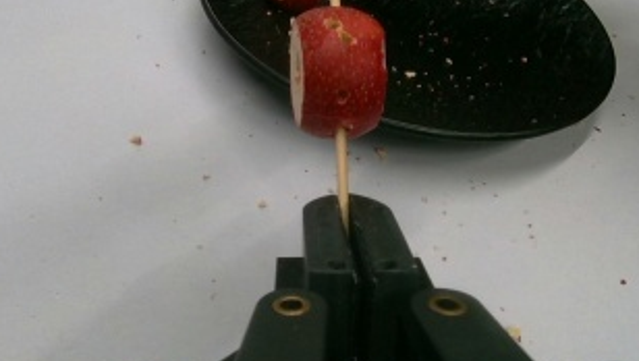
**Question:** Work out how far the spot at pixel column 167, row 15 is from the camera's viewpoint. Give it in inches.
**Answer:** 9.0 in.

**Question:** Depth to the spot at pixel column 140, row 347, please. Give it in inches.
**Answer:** 4.9 in.

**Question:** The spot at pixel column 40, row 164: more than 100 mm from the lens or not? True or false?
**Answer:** True.

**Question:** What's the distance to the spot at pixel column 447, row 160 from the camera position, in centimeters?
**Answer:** 19.4 cm.

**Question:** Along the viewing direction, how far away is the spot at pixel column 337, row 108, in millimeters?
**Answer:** 97 mm.

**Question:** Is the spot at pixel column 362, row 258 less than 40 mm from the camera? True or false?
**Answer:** False.

